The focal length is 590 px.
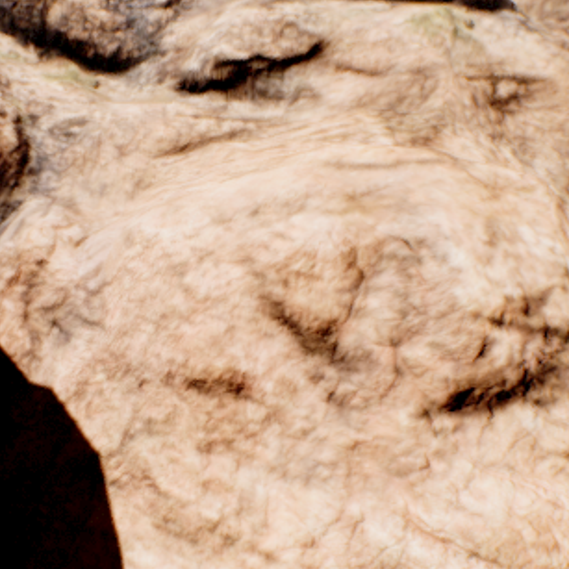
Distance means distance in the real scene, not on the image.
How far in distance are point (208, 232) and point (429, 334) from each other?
120cm

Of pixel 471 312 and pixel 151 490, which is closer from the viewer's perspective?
pixel 471 312

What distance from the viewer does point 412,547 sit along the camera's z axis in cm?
227

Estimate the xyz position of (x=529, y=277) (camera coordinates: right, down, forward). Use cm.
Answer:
(96, -2, 265)

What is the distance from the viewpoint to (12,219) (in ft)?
13.0

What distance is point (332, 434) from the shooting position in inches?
99.2

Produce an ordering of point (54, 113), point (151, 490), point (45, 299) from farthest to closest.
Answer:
1. point (54, 113)
2. point (45, 299)
3. point (151, 490)

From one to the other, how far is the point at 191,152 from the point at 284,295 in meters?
1.75

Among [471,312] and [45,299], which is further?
[45,299]

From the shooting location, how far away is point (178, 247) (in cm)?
311

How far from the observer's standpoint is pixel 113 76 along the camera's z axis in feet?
16.9

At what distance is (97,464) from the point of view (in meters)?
2.91

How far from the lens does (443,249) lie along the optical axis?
2.60m

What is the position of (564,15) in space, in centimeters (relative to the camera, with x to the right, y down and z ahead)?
(185, -183, 464)

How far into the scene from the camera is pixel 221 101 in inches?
179

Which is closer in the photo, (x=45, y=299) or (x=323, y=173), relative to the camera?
(x=323, y=173)

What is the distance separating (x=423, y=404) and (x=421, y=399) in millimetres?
23

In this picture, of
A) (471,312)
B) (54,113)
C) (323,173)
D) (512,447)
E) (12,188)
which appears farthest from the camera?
(54,113)

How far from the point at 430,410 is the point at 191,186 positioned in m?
1.91

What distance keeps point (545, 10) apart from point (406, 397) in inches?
135

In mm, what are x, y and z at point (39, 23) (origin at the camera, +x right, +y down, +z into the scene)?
(-2180, -2313, 5106)

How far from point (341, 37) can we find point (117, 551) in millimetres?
3669

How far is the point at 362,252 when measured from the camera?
2668mm
